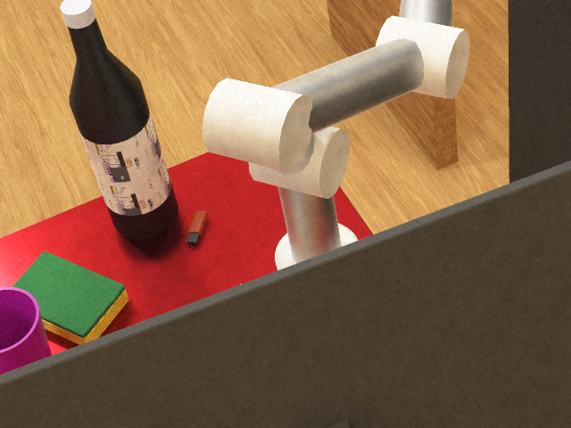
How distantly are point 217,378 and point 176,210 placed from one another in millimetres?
626

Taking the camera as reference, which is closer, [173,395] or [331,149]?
[173,395]

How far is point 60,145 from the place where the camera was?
9.502 feet

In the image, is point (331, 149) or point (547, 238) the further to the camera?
point (331, 149)

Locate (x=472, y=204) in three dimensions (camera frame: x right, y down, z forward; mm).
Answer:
(113, -6, 751)

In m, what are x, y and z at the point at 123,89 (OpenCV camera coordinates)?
(-0.161, -0.124, 1.238)

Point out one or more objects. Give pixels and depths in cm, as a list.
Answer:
- plug (197, 226): 136.5 cm

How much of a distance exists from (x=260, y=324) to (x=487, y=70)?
2201 mm

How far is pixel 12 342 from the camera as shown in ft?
4.135

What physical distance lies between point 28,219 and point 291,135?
1791mm

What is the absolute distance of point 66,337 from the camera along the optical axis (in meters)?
1.294

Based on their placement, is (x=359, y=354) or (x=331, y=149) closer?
(x=359, y=354)

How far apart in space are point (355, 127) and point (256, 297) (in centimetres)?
208.8

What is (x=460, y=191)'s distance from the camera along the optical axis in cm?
263.0

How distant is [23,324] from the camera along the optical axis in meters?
1.244

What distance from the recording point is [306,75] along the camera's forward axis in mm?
1111

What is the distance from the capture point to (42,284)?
51.94 inches

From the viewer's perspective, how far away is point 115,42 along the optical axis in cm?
312.2
